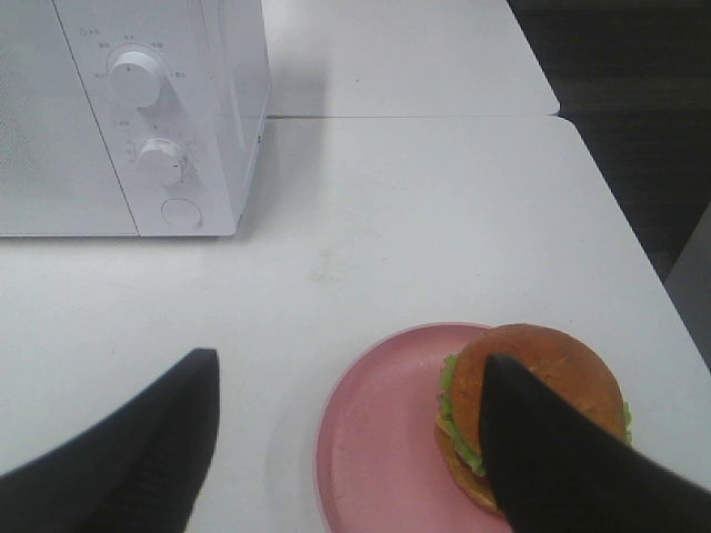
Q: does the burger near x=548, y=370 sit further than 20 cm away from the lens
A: Yes.
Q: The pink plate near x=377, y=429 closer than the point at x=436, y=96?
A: Yes.
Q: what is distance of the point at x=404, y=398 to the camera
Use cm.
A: Approximately 42.3 cm.
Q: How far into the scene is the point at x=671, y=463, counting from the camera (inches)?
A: Approximately 15.2 in.
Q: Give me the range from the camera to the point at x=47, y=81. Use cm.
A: Approximately 42.9 cm.
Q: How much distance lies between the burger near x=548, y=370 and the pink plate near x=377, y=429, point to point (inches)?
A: Approximately 5.5 in.
